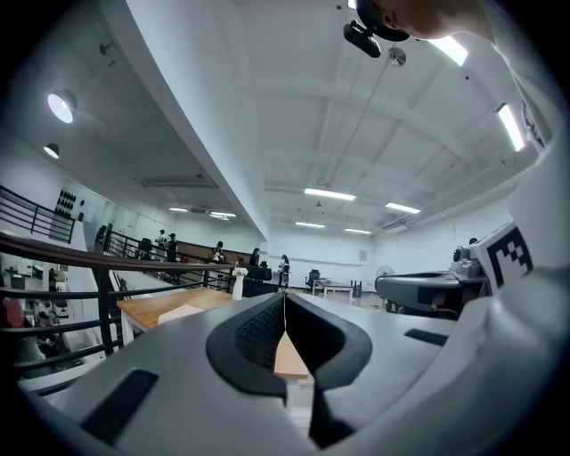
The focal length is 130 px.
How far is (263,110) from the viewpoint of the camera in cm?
203.4

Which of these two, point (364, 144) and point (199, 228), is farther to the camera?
point (199, 228)

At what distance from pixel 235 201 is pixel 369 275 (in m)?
6.764

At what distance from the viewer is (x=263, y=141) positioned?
2.718 metres

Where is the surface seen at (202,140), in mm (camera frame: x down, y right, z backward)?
(-880, -800, -1081)

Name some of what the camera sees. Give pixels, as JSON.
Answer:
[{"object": "table", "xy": [156, 309]}]

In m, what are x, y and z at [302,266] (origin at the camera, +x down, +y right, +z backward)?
(1.793, 0.896, -6.123)

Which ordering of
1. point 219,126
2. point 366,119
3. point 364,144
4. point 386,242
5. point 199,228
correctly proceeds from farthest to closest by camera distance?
1. point 199,228
2. point 386,242
3. point 364,144
4. point 366,119
5. point 219,126

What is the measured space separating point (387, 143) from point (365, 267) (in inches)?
220.07

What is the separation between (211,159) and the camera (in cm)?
133.4

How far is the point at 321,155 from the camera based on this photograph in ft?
9.631

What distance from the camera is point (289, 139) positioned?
8.614 feet

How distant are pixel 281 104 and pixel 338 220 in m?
5.092

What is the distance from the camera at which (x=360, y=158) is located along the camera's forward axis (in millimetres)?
2768

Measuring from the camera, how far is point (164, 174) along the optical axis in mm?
3759

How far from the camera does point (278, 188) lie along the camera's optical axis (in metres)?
4.190

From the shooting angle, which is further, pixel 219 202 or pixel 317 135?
pixel 219 202

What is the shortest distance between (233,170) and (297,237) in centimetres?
486.1
